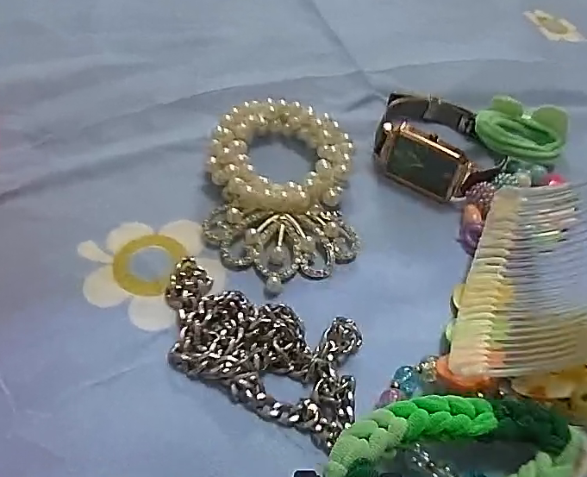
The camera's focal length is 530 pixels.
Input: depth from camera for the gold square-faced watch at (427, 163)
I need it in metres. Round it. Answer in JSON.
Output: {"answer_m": 0.21}
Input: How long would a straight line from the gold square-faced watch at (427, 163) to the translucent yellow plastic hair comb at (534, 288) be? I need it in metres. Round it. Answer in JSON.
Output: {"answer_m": 0.07}
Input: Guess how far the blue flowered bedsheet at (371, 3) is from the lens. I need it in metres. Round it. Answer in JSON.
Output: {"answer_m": 0.31}
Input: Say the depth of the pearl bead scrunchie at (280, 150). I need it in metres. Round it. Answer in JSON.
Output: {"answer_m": 0.21}
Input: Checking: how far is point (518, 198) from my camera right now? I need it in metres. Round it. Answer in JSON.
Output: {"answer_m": 0.18}
